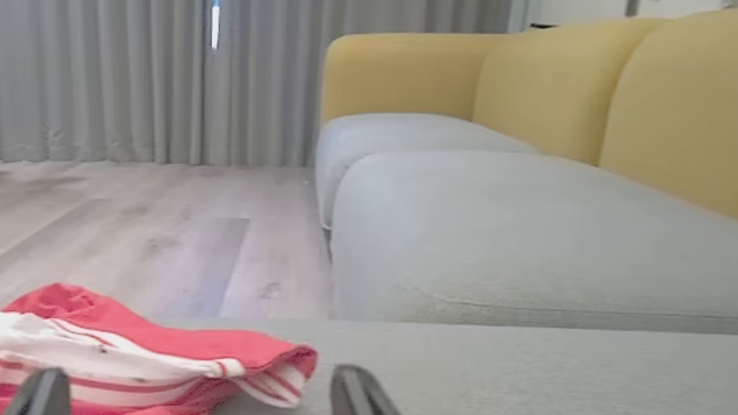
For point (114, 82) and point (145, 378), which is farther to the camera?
point (114, 82)

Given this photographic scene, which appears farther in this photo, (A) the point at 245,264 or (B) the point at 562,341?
(A) the point at 245,264

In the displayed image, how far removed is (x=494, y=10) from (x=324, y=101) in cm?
124.5

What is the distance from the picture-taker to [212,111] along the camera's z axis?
12.492 ft

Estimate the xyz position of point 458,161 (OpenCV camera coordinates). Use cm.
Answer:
(17.0, -8.5, 146.6)

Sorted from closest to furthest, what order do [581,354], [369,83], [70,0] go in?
[581,354] → [369,83] → [70,0]

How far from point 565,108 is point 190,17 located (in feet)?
7.785

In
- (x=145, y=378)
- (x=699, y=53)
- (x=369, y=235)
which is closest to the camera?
(x=145, y=378)

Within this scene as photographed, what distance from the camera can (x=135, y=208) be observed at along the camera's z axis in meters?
2.608

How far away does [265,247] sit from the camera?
2.161m

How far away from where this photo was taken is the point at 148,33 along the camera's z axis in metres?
3.702

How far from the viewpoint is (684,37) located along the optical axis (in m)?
1.571

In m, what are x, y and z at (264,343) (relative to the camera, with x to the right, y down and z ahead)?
(-0.053, 0.071, 0.349)

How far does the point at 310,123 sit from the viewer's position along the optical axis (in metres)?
3.870

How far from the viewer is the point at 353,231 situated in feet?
4.064

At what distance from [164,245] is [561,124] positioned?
3.892 feet

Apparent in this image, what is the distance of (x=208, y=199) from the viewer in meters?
2.851

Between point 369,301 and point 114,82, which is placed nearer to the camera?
point 369,301

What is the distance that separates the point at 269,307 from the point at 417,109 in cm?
157.1

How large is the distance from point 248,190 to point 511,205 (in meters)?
2.176

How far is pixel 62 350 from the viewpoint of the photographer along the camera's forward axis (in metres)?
0.294

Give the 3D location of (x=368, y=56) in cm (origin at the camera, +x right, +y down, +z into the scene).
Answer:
(-2.0, -60.8, 298.0)

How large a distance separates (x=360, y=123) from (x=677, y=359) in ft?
6.904
